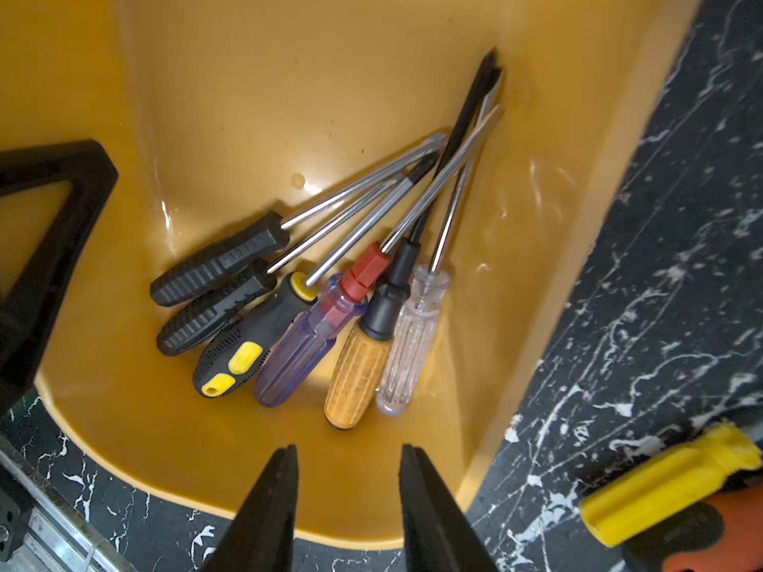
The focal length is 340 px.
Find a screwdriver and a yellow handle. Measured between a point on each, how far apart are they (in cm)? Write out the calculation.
Screwdriver: pixel (223, 257), depth ≈ 15.1 cm
Yellow handle: pixel (689, 471), depth ≈ 13.7 cm
Gap across the image ≈ 20.8 cm
Depth gap = 15.1 - 13.7 = 1.4 cm
Total distance = sqrt(gap across the image^2 + depth gap^2) = sqrt(20.8^2 + 1.4^2) = 20.8 cm
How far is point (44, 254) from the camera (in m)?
0.112
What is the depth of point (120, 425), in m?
0.153
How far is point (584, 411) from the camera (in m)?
0.160
